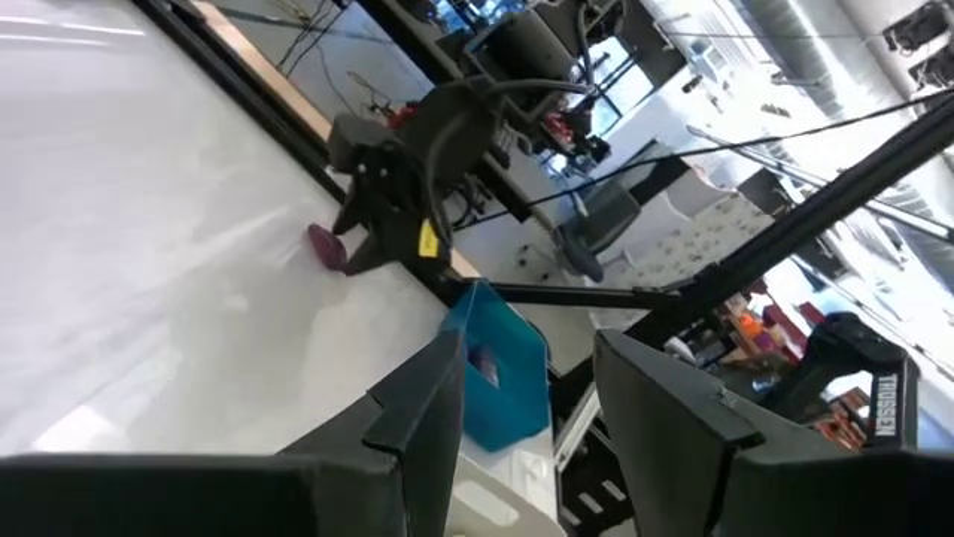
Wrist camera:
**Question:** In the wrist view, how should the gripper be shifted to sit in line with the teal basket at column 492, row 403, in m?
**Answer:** The offset is 0.00 m to the left and 0.22 m down.

